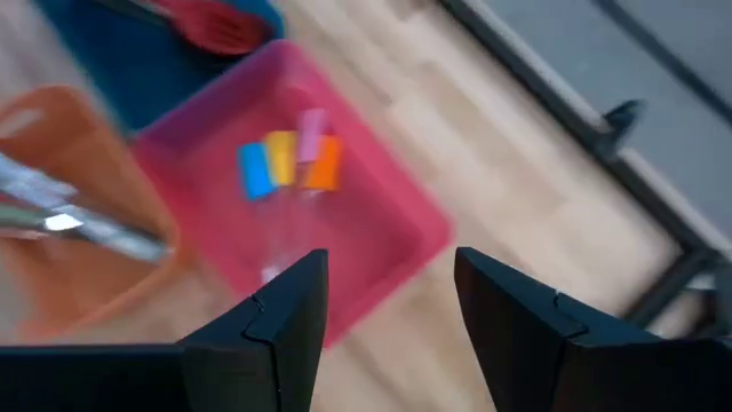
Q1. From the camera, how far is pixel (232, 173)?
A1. About 0.397 metres.

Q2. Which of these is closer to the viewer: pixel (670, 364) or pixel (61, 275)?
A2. Pixel (670, 364) is in front.

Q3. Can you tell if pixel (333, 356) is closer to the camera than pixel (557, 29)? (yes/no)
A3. yes

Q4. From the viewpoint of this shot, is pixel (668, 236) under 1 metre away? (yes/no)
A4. yes

